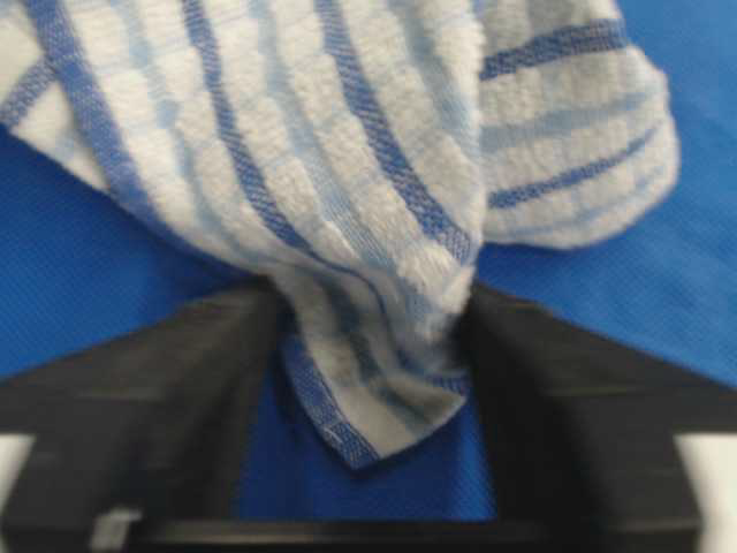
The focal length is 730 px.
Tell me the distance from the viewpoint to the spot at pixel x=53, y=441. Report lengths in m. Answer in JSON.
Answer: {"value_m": 0.090}
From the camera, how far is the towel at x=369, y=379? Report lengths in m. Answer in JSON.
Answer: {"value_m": 0.144}
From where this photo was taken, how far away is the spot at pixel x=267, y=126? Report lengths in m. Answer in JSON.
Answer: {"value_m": 0.129}
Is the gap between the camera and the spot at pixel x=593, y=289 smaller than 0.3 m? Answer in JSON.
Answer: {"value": true}
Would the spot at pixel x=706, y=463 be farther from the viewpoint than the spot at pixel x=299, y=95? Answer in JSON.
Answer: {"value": false}
